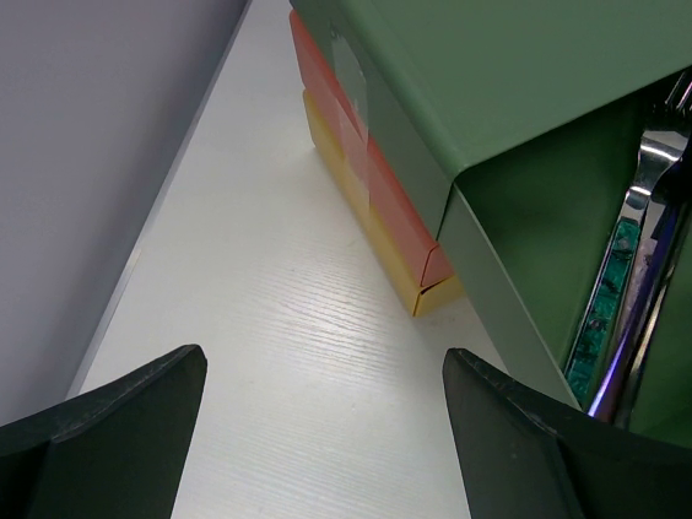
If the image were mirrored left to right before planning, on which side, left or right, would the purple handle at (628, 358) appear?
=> Left.
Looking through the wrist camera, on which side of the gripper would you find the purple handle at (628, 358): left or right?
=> Right.
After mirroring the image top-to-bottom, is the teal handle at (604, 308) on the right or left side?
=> Right.
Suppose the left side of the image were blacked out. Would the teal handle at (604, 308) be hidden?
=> No.
